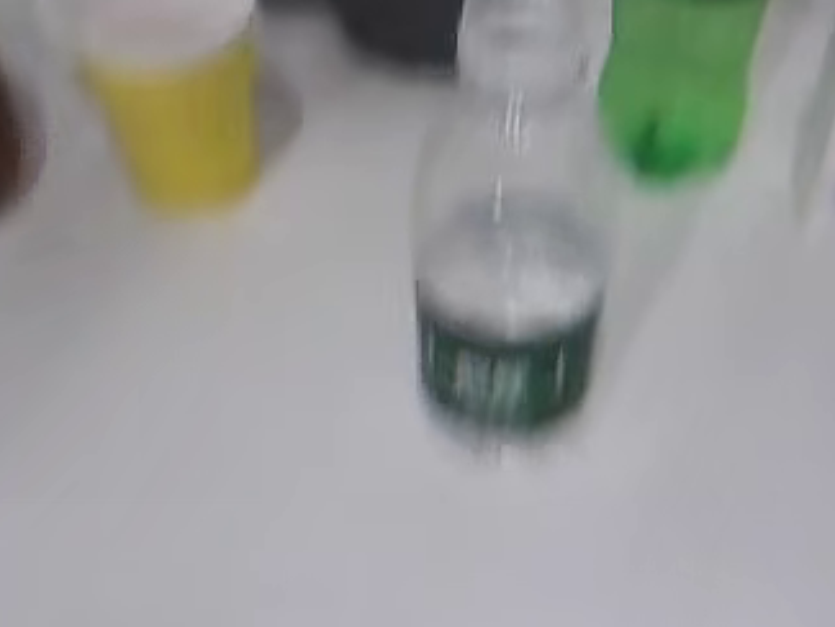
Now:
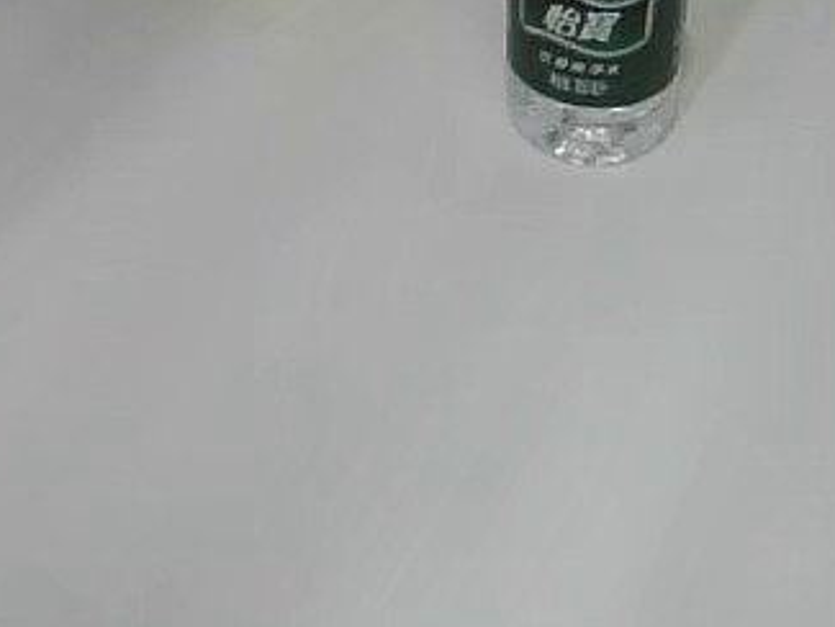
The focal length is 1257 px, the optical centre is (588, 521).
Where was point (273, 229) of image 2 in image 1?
[187, 553]
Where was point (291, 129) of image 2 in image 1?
[206, 429]
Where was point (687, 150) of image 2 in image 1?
[603, 447]
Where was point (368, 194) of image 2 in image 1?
[284, 506]
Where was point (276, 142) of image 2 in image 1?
[190, 446]
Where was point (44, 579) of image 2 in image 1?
out of view
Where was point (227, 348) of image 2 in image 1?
out of view
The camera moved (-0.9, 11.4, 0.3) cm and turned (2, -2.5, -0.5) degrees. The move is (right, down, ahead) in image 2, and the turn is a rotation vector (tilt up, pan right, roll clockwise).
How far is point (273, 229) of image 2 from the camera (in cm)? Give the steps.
In image 1: (187, 553)
Lens distortion: small
Corrected for the turn = (187, 553) rotated by (-2, 2.5, 0.5) degrees = (246, 593)
Disparity in y = 593 − 229 = 364 px
Pixels from centre = 593 − 521 = 72 px
Depth = (focal length × move down − pixels from centre × move ahead) / disparity = (1257 × 11.4 − 72 × 0.3) / 364 = (14329.8 − 21.6) / 364 = 14308.2 / 364 = 39.3 cm
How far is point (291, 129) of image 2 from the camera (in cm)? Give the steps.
In image 1: (206, 429)
Lens distortion: small
Corrected for the turn = (206, 429) rotated by (-2, 2.5, 0.5) degrees = (266, 471)
Disparity in y = 471 − 129 = 342 px
Pixels from centre = 471 − 521 = -50 px
Depth = (focal length × move down − pixels from centre × move ahead) / disparity = (1257 × 11.4 − (-50) × 0.3) / 342 = (14329.8 − (-15)) / 342 = 14344.8 / 342 = 41.9 cm
